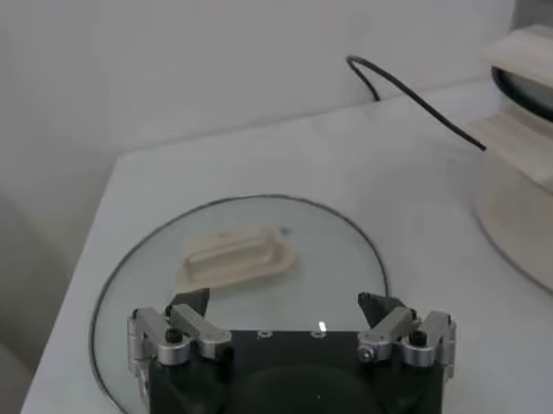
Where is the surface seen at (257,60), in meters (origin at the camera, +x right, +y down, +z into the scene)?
(-0.030, -0.228, 0.576)

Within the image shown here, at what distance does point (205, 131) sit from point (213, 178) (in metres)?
0.141

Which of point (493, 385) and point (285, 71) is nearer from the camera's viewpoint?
point (493, 385)

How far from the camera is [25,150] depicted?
0.588 m

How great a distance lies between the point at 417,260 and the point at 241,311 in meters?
0.175

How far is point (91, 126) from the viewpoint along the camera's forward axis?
58.7 cm

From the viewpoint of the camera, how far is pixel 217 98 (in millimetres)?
600

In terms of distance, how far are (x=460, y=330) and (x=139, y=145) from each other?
0.537m

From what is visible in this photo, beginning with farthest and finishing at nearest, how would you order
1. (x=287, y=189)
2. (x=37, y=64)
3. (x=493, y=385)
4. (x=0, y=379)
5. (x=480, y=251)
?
(x=0, y=379) → (x=37, y=64) → (x=287, y=189) → (x=480, y=251) → (x=493, y=385)

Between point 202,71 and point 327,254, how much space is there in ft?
1.197

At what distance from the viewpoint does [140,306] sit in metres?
0.350

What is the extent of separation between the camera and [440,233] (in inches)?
15.12

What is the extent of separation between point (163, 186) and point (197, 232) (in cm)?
13.7

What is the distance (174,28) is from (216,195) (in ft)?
0.837

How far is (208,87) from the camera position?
0.586 m

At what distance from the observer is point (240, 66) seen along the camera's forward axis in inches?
22.76

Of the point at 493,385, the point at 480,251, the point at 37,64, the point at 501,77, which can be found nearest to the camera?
the point at 493,385

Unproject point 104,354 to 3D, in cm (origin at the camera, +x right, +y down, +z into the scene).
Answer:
(-15.1, 13.0, 31.8)

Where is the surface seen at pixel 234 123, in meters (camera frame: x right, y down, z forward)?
(-0.071, -0.142, 0.628)

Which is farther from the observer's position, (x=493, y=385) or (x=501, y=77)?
(x=501, y=77)

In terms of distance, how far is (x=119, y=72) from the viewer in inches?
21.64

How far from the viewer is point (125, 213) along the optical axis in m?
0.484

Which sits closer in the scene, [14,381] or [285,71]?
[285,71]
